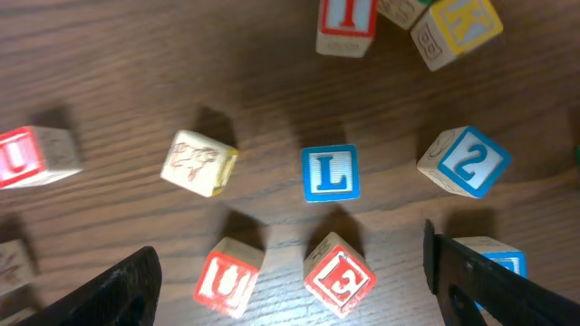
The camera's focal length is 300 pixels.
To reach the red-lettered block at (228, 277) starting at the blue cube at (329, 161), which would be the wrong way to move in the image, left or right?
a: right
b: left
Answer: a
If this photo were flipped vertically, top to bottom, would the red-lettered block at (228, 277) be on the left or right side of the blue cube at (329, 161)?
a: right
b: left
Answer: b
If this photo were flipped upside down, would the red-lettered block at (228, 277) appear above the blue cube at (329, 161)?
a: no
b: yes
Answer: b
